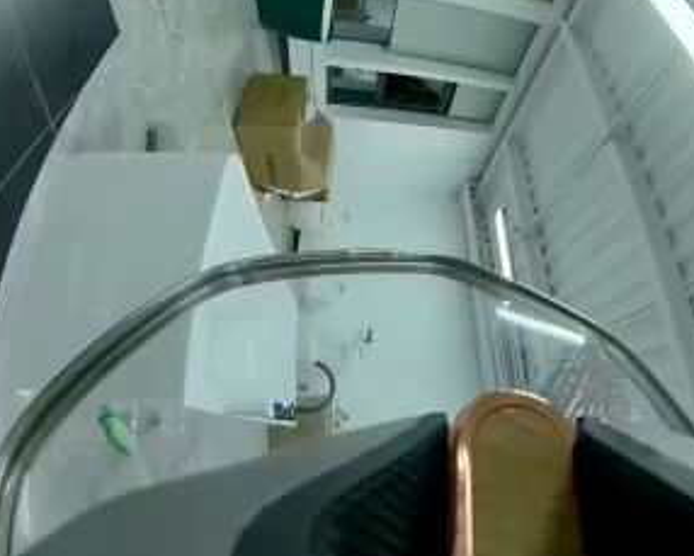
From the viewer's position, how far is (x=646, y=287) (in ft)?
6.397

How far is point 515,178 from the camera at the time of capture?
390.2 cm

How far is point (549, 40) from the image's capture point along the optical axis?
114.15 inches

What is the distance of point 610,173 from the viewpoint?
231.3cm

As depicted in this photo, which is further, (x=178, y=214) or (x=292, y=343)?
(x=292, y=343)

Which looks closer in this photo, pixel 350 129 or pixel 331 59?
pixel 331 59

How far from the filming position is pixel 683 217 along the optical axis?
1575 millimetres

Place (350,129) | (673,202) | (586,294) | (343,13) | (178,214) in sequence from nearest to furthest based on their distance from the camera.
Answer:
(178,214) → (673,202) → (586,294) → (343,13) → (350,129)

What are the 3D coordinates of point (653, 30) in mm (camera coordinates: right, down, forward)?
(2014, -1828, 1618)

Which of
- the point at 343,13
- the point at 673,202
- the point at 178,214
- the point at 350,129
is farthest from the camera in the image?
the point at 350,129

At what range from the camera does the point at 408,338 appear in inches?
184.65

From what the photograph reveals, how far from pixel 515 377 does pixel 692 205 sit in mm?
2895

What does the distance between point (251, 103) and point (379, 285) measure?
2874 millimetres

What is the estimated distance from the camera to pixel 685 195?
5.052 ft

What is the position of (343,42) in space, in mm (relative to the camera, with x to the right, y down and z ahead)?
(-204, -2437, 3589)

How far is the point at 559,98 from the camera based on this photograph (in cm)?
304.1

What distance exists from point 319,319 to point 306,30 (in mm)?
3219

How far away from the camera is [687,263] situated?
1.556 metres

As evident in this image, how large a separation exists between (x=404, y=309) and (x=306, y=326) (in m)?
1.219

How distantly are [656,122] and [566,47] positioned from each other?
155.1 centimetres

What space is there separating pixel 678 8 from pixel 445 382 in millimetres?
4445

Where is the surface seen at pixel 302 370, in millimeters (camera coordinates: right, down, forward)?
(-514, 1005, 4275)

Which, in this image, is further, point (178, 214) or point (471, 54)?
point (471, 54)
